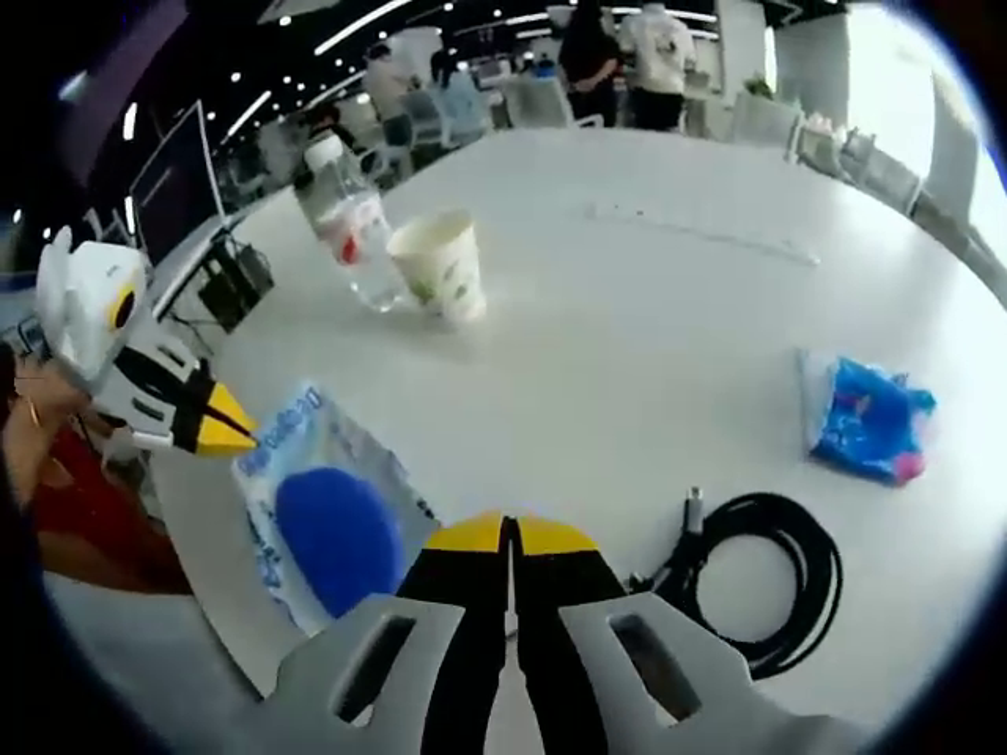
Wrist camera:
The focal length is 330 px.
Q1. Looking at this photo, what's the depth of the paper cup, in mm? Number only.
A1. 210

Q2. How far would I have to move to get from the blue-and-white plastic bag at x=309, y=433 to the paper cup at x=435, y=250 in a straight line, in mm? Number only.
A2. 155

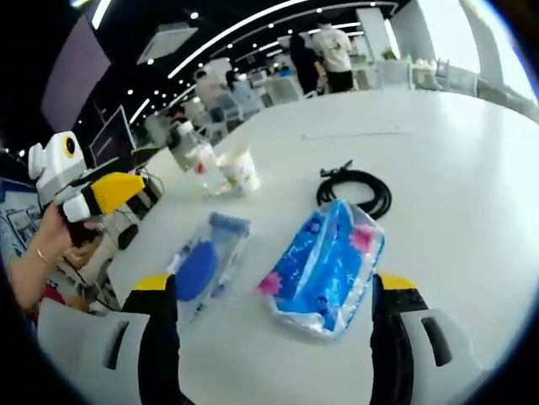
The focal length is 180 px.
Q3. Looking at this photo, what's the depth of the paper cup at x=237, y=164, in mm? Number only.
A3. 298

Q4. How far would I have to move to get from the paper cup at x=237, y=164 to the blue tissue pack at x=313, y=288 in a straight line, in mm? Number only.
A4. 230

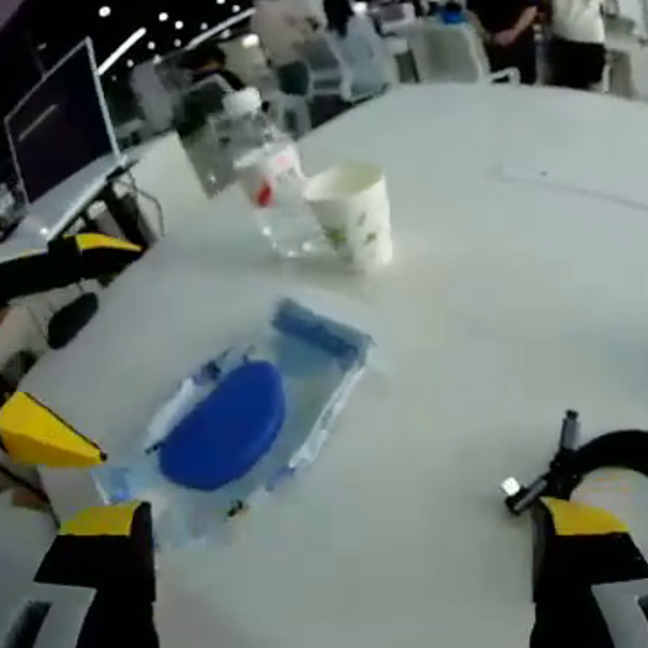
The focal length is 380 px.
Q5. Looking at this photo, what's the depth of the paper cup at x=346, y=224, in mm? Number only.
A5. 290

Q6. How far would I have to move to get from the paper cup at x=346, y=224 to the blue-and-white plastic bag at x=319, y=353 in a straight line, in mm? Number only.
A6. 110

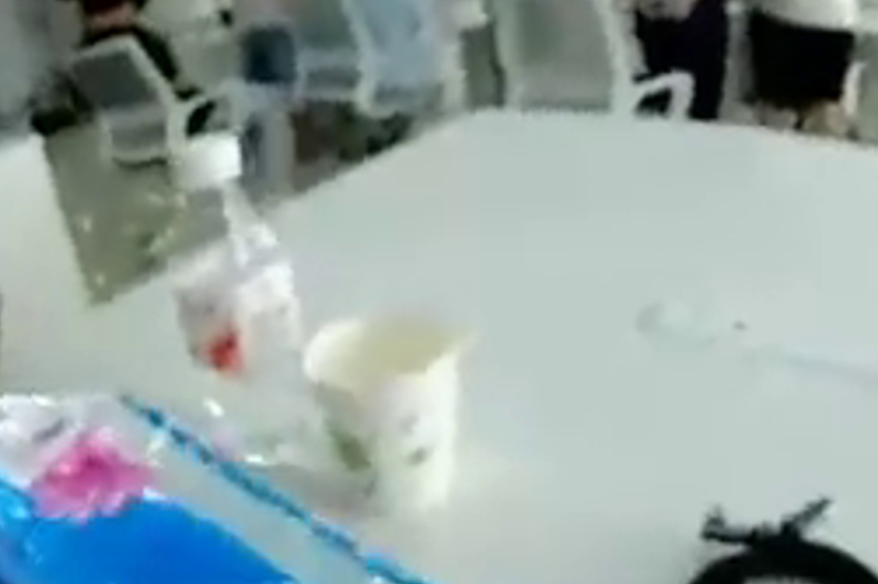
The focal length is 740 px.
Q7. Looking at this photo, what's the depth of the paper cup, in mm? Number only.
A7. 317

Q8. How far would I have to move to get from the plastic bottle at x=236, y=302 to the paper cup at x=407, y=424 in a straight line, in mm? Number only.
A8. 101

